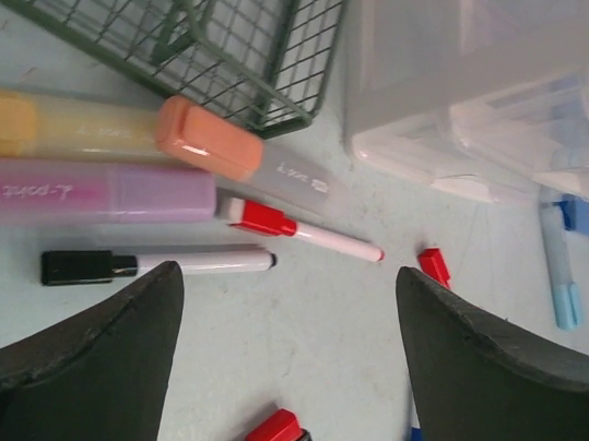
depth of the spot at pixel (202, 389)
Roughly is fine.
That's 21 cm.
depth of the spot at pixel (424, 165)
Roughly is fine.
That's 30 cm.
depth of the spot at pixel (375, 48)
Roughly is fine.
That's 27 cm.
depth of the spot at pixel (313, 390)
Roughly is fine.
That's 25 cm.
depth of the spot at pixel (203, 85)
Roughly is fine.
That's 22 cm.
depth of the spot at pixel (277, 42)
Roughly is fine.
That's 25 cm.
